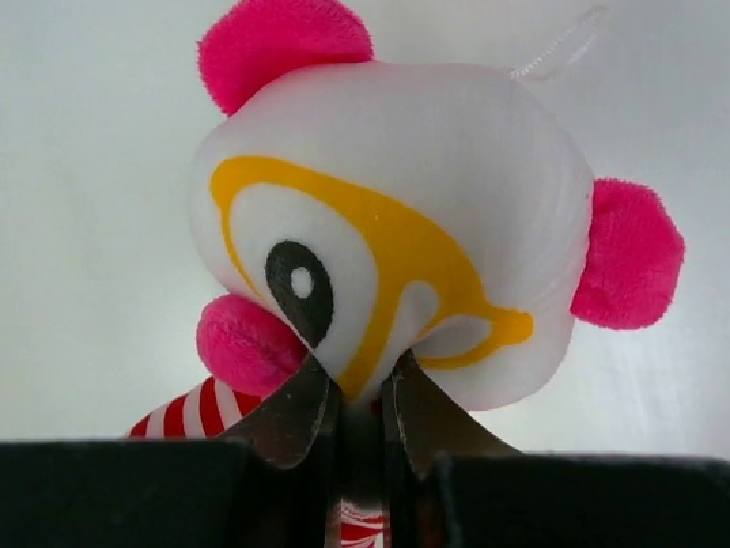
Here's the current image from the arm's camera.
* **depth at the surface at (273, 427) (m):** 0.08
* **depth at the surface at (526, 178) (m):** 0.11
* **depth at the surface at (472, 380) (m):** 0.13
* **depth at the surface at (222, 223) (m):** 0.12
